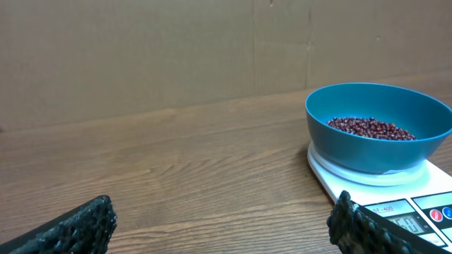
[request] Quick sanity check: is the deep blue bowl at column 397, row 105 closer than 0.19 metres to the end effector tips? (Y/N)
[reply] N
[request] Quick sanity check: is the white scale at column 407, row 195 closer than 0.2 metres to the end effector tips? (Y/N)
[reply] N
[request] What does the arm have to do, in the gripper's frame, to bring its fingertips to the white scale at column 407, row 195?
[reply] 0.215 metres to the right, 0.119 metres down, 0.137 metres forward
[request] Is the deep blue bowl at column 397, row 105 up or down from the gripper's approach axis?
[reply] down
